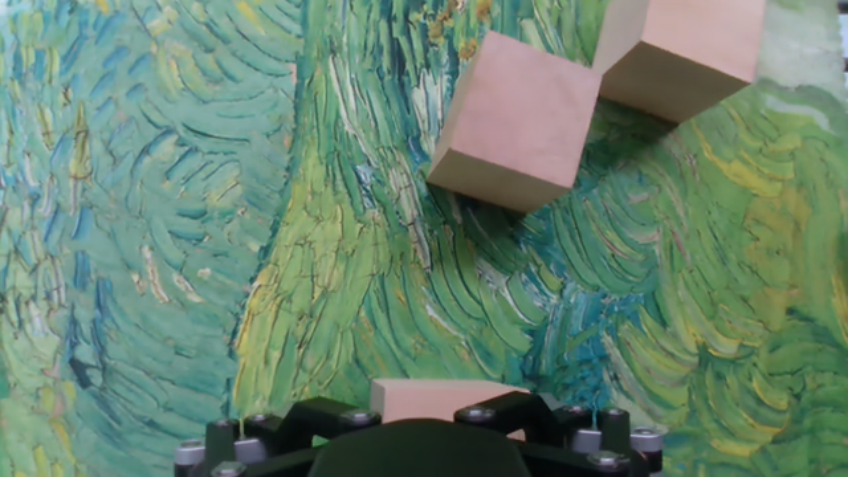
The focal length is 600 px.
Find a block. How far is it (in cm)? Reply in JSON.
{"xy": [508, 154], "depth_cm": 26.0}
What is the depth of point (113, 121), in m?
0.288
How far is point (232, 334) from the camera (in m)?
0.283
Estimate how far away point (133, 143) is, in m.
0.289
